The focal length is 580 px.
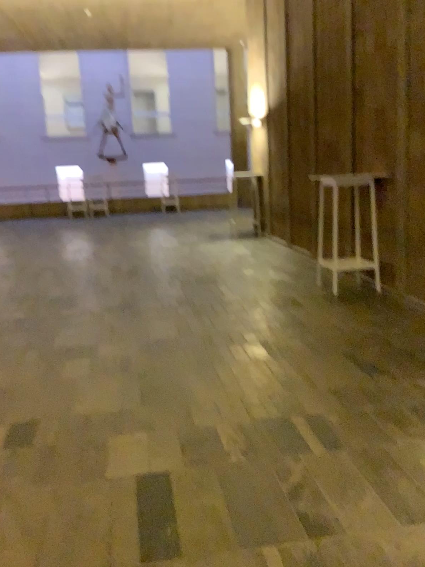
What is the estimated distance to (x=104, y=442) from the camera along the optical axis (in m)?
2.97

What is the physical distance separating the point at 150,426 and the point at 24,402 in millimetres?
913

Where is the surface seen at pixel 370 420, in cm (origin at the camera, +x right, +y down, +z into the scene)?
(84, 73, 308)

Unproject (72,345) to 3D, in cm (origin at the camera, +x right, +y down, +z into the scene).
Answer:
(-111, 49, 457)

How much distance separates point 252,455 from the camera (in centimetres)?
277

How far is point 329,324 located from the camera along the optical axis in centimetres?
486

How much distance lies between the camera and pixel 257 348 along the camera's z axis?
14.2 feet

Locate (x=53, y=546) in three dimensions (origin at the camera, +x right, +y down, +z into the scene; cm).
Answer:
(-59, 98, 216)

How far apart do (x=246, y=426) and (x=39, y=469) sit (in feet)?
3.49

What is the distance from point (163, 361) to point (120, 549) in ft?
6.72

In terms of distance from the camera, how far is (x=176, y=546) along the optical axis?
2124mm

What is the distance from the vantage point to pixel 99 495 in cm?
248

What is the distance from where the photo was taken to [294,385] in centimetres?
360

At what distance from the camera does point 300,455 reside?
2.75 meters

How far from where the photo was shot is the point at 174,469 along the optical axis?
2.68 metres
